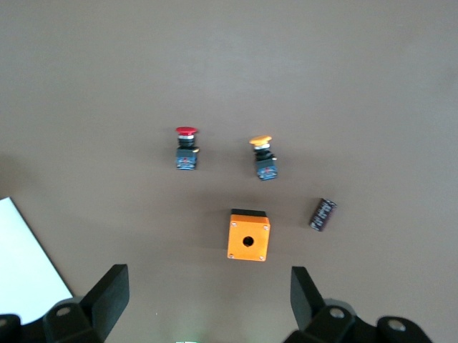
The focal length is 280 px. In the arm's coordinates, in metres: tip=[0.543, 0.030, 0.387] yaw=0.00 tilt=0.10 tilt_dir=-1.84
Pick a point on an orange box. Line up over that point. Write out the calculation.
Orange box: at (248, 225)
Where the gripper would land: (228, 161)
Gap right in the picture ≈ 0.037 m
Gap up in the picture ≈ -0.110 m
Picture right, in the arm's axes = (cos(yaw), sin(yaw)) = (cos(0.00), sin(0.00)) = (1.000, 0.000)
Picture up, in the arm's axes = (-sin(yaw), cos(yaw)) = (0.000, 1.000)
Move = gap right × picture right + gap up × picture up = 0.037 × (1.000, 0.000) + (-0.110) × (0.000, 1.000) = (0.037, -0.110) m
Target = tip + move = (0.543, 0.030) + (0.037, -0.110) = (0.580, -0.080) m
Length of the move = √(0.037² + (-0.110)²) = 0.116 m
Already lined up (within 0.02 m)? 0.116 ≥ 0.02, so no
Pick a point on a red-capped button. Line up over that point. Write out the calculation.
Red-capped button: at (183, 130)
Where the gripper would land: (228, 161)
Gap right in the picture ≈ -0.080 m
Gap up in the picture ≈ 0.064 m
Picture right, in the arm's axes = (cos(yaw), sin(yaw)) = (cos(0.00), sin(0.00)) = (1.000, 0.000)
Picture up, in the arm's axes = (-sin(yaw), cos(yaw)) = (0.000, 1.000)
Move = gap right × picture right + gap up × picture up = -0.080 × (1.000, 0.000) + 0.064 × (0.000, 1.000) = (-0.080, 0.064) m
Target = tip + move = (0.543, 0.030) + (-0.080, 0.064) = (0.463, 0.094) m
Length of the move = √((-0.080)² + 0.064²) = 0.102 m
Already lined up (within 0.02 m)? 0.102 ≥ 0.02, so no
